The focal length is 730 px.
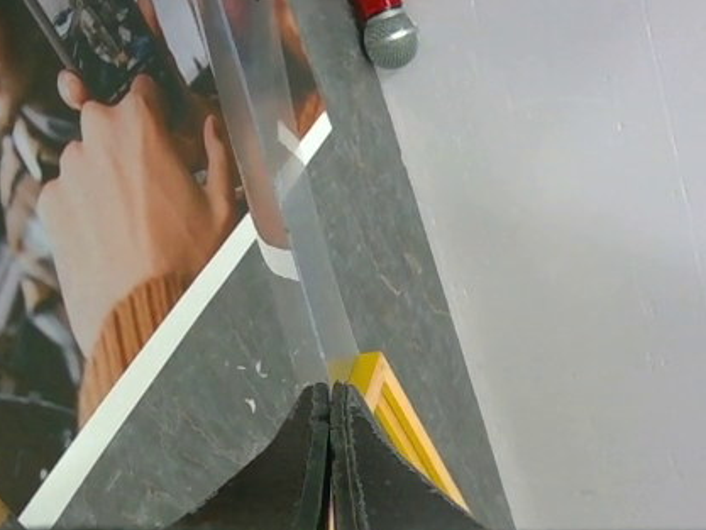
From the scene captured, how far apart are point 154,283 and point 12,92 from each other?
111 mm

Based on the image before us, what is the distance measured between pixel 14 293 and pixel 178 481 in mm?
131

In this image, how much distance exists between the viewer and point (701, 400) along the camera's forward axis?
0.701m

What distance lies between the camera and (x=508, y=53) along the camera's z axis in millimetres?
670

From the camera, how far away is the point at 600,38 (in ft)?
2.094

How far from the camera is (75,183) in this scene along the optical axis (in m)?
0.331

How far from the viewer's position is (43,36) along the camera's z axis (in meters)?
0.328

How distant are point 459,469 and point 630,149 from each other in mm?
332

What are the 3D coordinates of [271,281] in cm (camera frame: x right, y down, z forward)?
(-5.3, 1.2, 47.3)

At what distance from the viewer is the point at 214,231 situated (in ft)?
1.387

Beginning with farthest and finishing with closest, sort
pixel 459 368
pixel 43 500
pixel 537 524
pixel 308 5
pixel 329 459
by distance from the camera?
pixel 537 524
pixel 459 368
pixel 308 5
pixel 43 500
pixel 329 459

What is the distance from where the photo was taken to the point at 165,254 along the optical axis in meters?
0.380

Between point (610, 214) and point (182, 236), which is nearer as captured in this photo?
point (182, 236)

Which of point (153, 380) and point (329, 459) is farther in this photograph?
point (153, 380)

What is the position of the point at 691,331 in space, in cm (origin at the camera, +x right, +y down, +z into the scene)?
(31.6, 6.2, 68.5)

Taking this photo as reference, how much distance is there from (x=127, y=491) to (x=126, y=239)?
0.120 metres

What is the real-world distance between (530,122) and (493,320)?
202mm

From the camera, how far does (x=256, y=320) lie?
0.452 m

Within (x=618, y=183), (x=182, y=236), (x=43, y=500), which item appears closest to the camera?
(x=43, y=500)

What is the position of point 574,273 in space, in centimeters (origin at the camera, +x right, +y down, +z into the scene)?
(21.3, 0.9, 71.0)

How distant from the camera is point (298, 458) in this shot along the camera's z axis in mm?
99

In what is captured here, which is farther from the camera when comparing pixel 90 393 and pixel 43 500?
pixel 90 393

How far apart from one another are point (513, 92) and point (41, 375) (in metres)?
0.513
